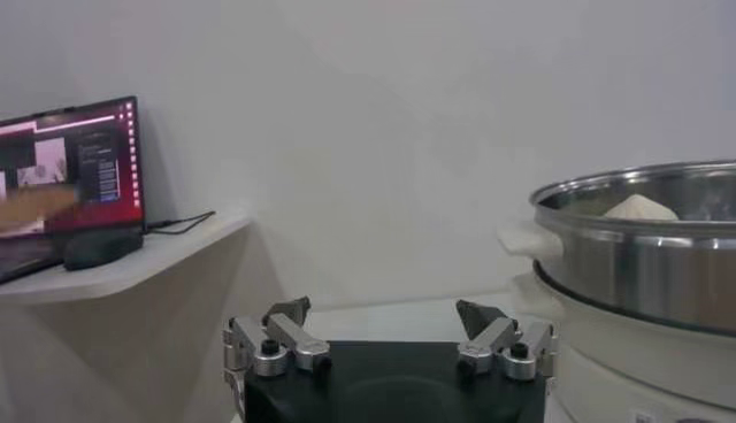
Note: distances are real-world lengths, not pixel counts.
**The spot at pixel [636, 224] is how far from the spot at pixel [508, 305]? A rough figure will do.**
406 mm.

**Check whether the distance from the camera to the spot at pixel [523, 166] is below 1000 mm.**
Yes.

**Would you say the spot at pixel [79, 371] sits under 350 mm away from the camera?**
No.

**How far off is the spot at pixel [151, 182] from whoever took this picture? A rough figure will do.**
751 mm.

